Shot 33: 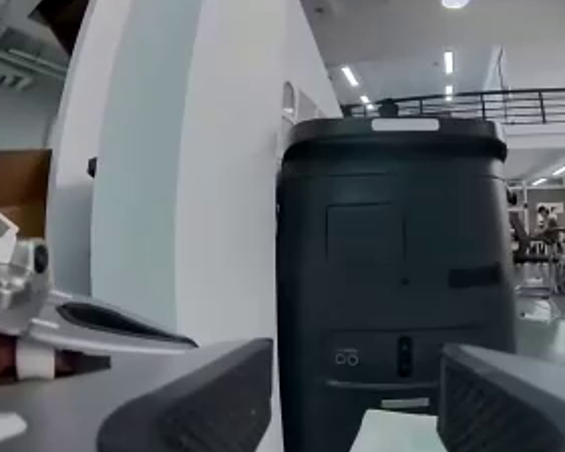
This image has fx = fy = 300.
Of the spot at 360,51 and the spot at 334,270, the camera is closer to the spot at 334,270.
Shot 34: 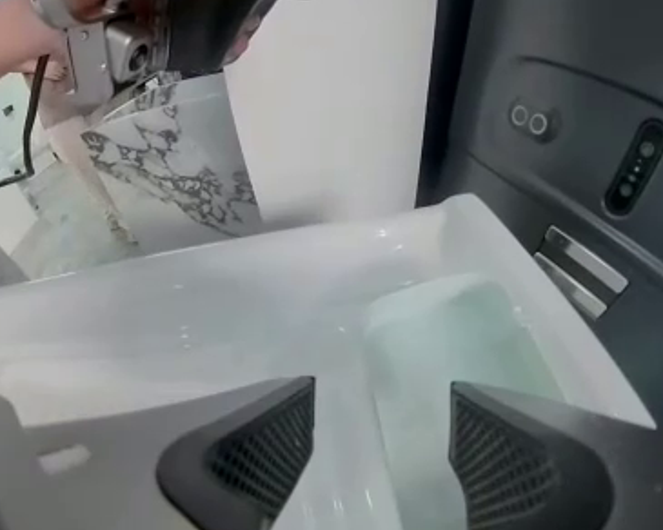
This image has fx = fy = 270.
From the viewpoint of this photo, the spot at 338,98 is 29 cm away.
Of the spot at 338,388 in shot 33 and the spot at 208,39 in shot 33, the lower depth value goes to the spot at 208,39 in shot 33.
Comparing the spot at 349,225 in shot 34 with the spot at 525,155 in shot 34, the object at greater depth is the spot at 525,155 in shot 34.
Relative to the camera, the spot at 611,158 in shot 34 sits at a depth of 15 cm.
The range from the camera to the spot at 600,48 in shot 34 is 12 cm.
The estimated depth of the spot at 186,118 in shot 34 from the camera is 51 cm.
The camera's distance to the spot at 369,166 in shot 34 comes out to 36 cm.
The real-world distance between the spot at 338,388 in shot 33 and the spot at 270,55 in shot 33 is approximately 69 cm.
